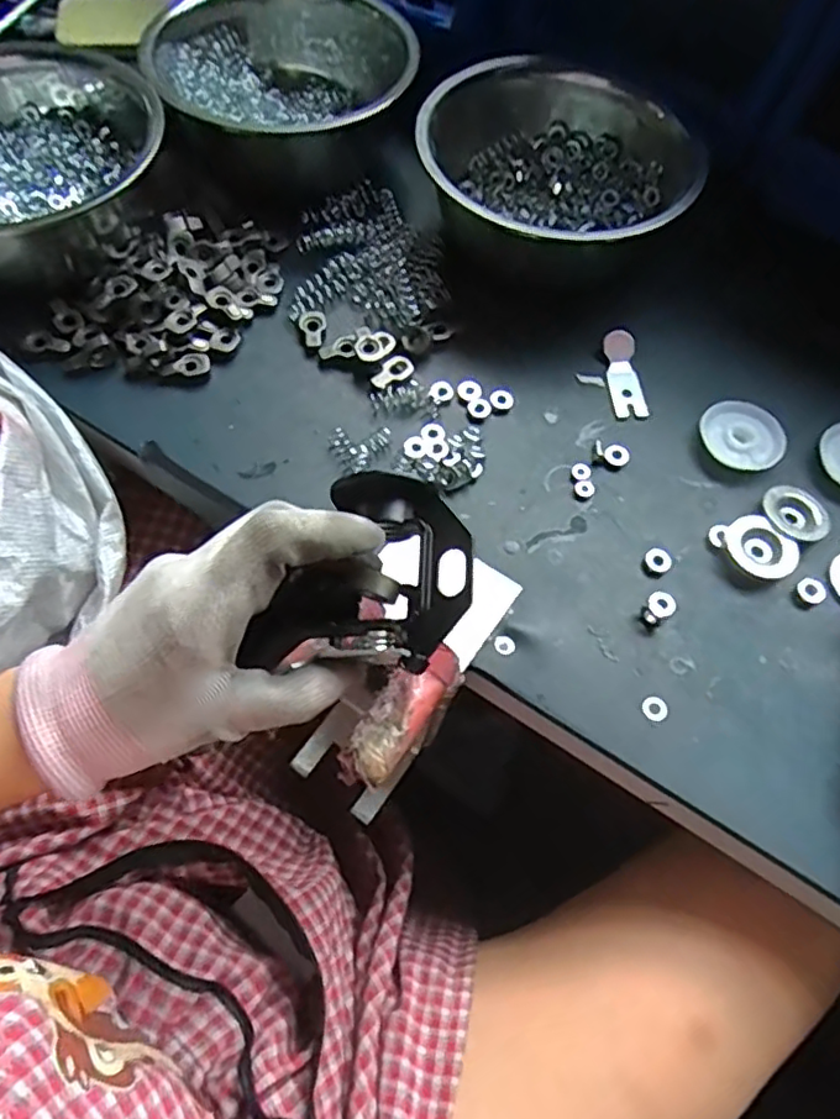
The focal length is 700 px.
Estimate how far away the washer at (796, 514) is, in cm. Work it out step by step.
Endpoints: (764, 494), (827, 535)
True size: about 4.3 cm
Size in pixels = sqrt((827 - 764)^2 + (535 - 494)^2) = 75 px
Depth = focal length * true size / size in pixels = 700 * 4.3 / 75 = 40.1 cm
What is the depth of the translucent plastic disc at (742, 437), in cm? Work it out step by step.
Endpoints: (699, 437), (786, 437)
True size: about 5.3 cm
Size in pixels = 786 - 699 = 87 px
Depth = focal length * true size / size in pixels = 700 * 5.3 / 87 = 42.6 cm
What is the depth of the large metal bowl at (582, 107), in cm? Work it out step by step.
Endpoints: (420, 109), (695, 199)
True size: about 19.2 cm
Size in pixels = sqrt((695 - 420)^2 + (199 - 109)^2) = 289 px
Depth = focal length * true size / size in pixels = 700 * 19.2 / 289 = 46.5 cm
